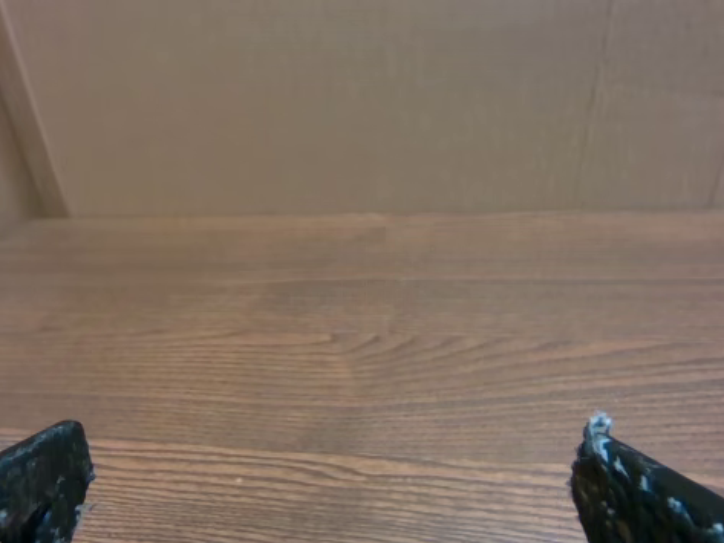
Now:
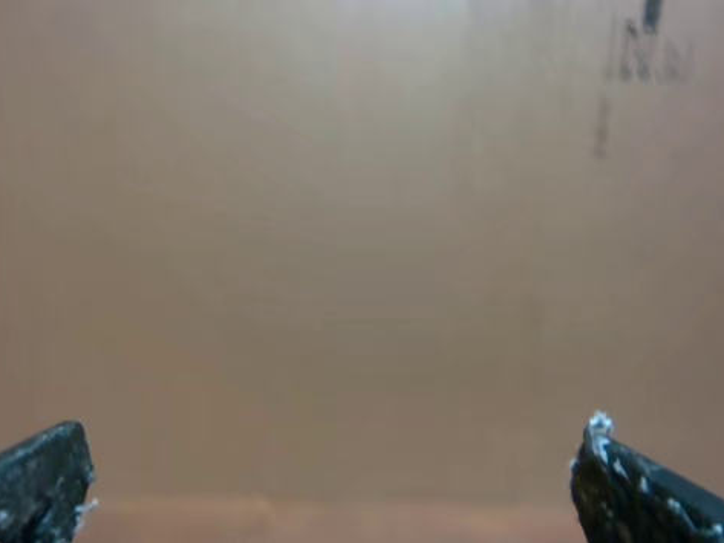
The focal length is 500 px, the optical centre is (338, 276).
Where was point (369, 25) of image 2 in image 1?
out of view
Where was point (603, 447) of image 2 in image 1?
on the gripper
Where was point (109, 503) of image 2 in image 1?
[212, 227]
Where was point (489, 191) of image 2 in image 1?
out of view
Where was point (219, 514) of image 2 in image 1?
[331, 231]
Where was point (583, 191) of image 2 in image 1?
out of view
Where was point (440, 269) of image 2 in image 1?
out of view
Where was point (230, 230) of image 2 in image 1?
out of view
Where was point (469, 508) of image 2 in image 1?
[646, 219]
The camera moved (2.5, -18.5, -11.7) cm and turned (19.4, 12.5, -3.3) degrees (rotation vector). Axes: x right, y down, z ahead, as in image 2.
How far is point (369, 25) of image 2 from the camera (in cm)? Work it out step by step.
In image 1: out of view, so can't triangulate
Estimated depth ≈ 63.1 cm
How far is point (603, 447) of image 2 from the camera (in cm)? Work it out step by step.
In image 1: it moves with the camera, so can't triangulate
Estimated depth ≈ 8.6 cm
